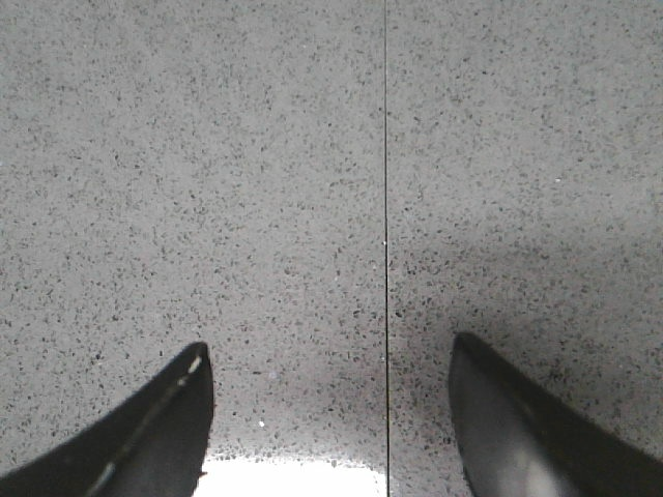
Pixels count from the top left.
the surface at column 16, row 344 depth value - 30.7 cm
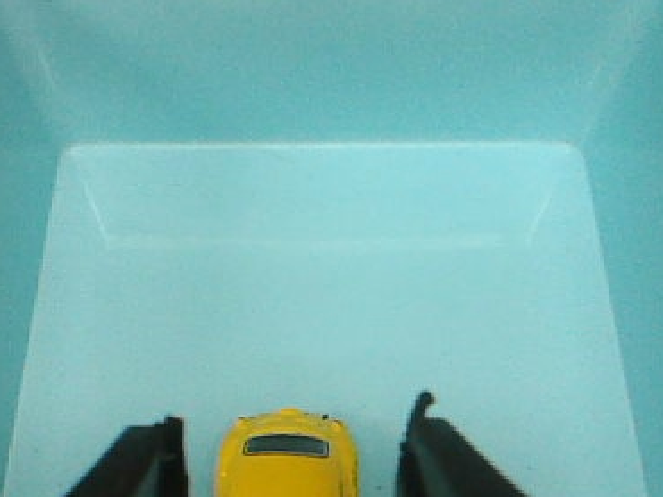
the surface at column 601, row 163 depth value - 35.8 cm
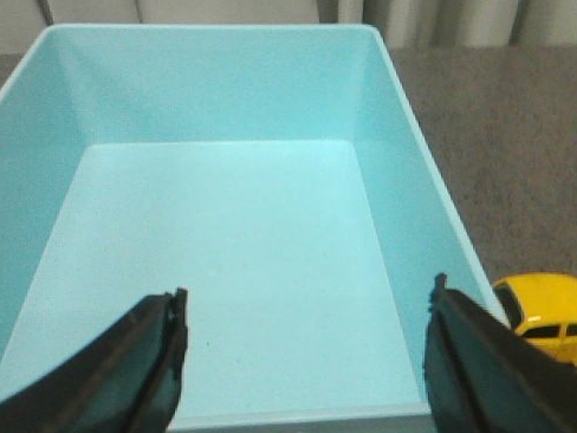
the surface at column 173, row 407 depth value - 11.1 cm
